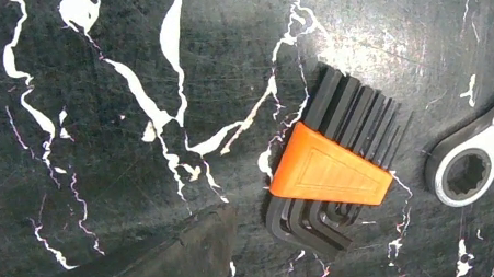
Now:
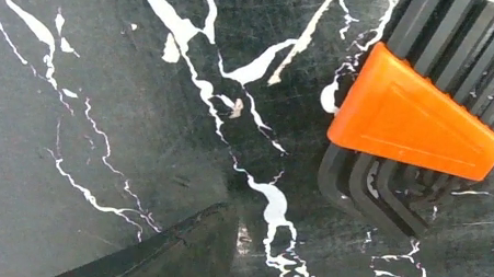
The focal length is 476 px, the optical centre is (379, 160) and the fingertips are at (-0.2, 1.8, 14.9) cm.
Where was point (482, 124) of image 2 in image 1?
[371, 170]
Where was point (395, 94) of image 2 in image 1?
[315, 153]
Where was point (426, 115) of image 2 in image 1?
[337, 164]
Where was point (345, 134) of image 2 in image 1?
[283, 184]
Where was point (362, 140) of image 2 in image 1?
[296, 187]
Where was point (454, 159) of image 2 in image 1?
[360, 193]
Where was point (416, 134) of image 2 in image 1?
[333, 178]
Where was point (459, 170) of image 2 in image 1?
[365, 200]
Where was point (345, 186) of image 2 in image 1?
[286, 223]
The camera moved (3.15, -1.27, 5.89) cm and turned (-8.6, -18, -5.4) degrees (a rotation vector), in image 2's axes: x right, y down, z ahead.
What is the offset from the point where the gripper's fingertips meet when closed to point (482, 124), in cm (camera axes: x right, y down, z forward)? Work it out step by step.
In image 1: (371, 170)
Lens distortion: small
Without the rotation = (371, 170) rotated by (8.6, 18, 5.4) degrees = (528, 103)
Shift in x = 528 - 482 = 46 px
Pixels from centre = 528 - 379 = 149 px
Depth = (focal length * move right - pixels from centre * move ahead) / shift = (476 * 3.15 - 149 * 5.89) / 46 = (1499.4 - 877.61) / 46 = 621.79 / 46 = 13.5 cm
Right of the camera = (x - centre x) * depth / focal length = (482 - 379) * 13.5 / 476 = 2.9 cm
Down from the camera = (y - centre y) * depth / focal length = (124 - 160) * 13.5 / 476 = -1.0 cm
From the fingertips = (right, down, depth) - fingertips = (2.9, -1.0, 13.5) - (-0.2, 1.8, 14.9) = (3.1, -2.8, -1.4) cm
Between the fingers? no
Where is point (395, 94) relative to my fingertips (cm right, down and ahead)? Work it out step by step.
In image 1: (315, 153)
Lens distortion: small
Without the rotation = (315, 153) rotated by (8.6, 18, 5.4) degrees = (471, 81)
Shift in x = 471 - 395 = 76 px
Pixels from centre = 471 - 379 = 92 px
Depth = (focal length * move right - pixels from centre * move ahead) / shift = (476 * 3.15 - 92 * 5.89) / 76 = (1499.4 - 541.88) / 76 = 957.52 / 76 = 12.6 cm
Right of the camera = (x - centre x) * depth / focal length = (395 - 379) * 12.6 / 476 = 0.4 cm
Down from the camera = (y - centre y) * depth / focal length = (94 - 160) * 12.6 / 476 = -1.7 cm
From the fingertips = (right, down, depth) - fingertips = (0.4, -1.7, 12.6) - (-0.2, 1.8, 14.9) = (0.6, -3.5, -2.3) cm
Between the fingers? no
